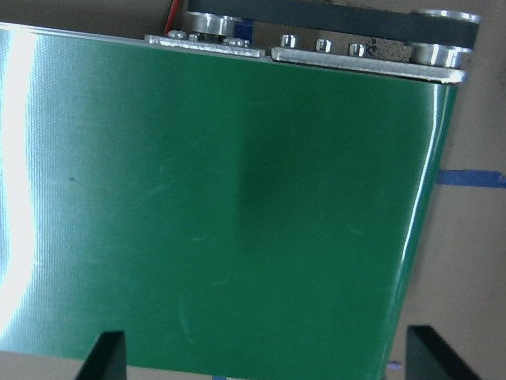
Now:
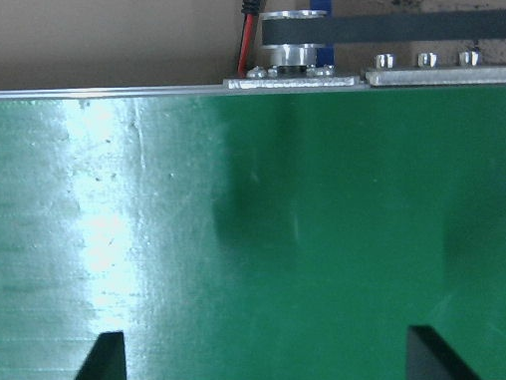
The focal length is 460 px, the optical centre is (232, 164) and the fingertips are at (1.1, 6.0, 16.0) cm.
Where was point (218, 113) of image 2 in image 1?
[138, 63]
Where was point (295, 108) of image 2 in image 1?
[206, 69]
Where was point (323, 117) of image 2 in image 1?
[229, 80]
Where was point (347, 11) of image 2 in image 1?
out of view
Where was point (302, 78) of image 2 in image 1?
[216, 44]
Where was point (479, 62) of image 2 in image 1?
[365, 54]
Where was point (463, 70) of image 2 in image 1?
[348, 57]
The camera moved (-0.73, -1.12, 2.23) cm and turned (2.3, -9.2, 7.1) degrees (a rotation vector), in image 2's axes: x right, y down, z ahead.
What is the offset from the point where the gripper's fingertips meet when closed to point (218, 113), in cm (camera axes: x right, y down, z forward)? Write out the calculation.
Same point in image 1: (138, 63)
Lens distortion: small
Without the rotation = (138, 63) rotated by (-2.3, 9.2, -7.1) degrees = (203, 92)
Shift in y = 92 − 113 = -21 px
Pixels from centre = 92 − 164 = -72 px
Depth = (focal length × move down − pixels from centre × move ahead) ÷ shift = (460 × (-1.12) − (-72) × 2.23) ÷ (-21) = (-515.2 − (-160.56)) ÷ (-21) = -354.64 ÷ (-21) = 16.9 cm
Right of the camera = (x − centre x) × depth ÷ focal length = (218 − 232) × 16.9 ÷ 460 = -0.5 cm
Down from the camera = (y − centre y) × depth ÷ focal length = (113 − 164) × 16.9 ÷ 460 = -1.9 cm
Offset = (right, down, depth) − fingertips = (-0.5, -1.9, 16.9) − (1.1, 6.0, 16.0) = (-1.6, -7.9, 0.9) cm
Would the fingertips close on that exact spot? no
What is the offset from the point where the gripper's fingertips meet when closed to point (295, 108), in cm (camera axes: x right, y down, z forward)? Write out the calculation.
Same point in image 1: (206, 69)
Lens distortion: small
Without the rotation = (206, 69) rotated by (-2.3, 9.2, -7.1) degrees = (269, 87)
Shift in x = 269 − 295 = -26 px
Pixels from centre = 269 − 232 = 37 px
Depth = (focal length × move right − pixels from centre × move ahead) ÷ shift = (460 × (-0.73) − 37 × 2.23) ÷ (-26) = (-335.8 − 82.51) ÷ (-26) = -418.31 ÷ (-26) = 16.1 cm
Right of the camera = (x − centre x) × depth ÷ focal length = (295 − 232) × 16.1 ÷ 460 = 2.2 cm
Down from the camera = (y − centre y) × depth ÷ focal length = (108 − 164) × 16.1 ÷ 460 = -2.0 cm
Offset = (right, down, depth) − fingertips = (2.2, -2.0, 16.1) − (1.1, 6.0, 16.0) = (1.1, -8.0, 0.1) cm
Would the fingertips close on that exact spot? no
